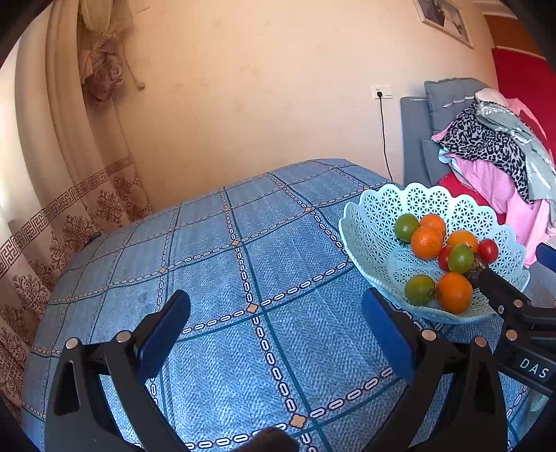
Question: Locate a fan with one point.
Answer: There isn't a fan in this view.

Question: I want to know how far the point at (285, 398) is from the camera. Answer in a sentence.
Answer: The point at (285, 398) lies at roughly 13.1 centimeters from the camera.

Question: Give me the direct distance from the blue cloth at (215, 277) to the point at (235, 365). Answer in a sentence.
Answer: A string stretched from the blue cloth at (215, 277) to the point at (235, 365) would measure 12.9 centimeters.

